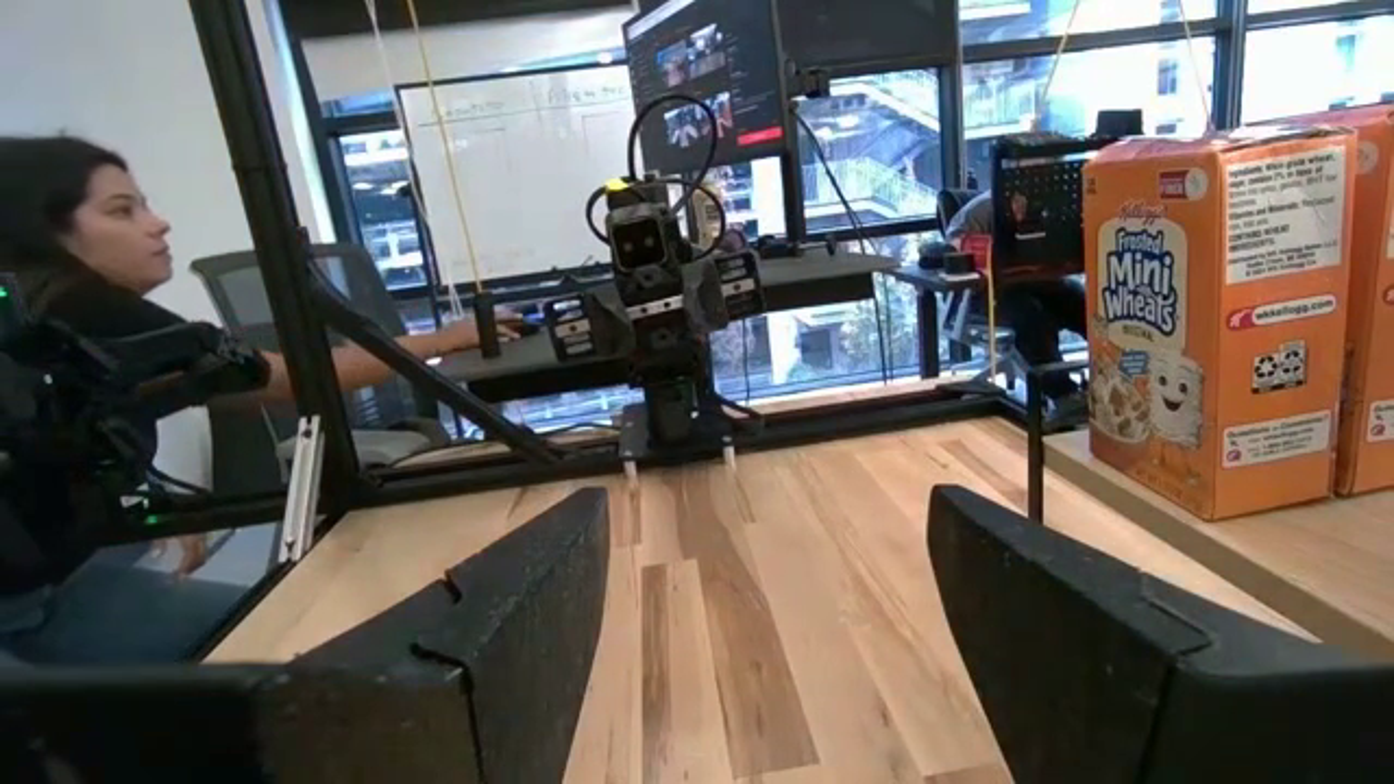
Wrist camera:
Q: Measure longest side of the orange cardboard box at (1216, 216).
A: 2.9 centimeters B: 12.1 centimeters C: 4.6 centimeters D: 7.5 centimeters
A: B
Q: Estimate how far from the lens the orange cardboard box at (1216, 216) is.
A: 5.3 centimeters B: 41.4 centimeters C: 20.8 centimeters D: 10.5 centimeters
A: C
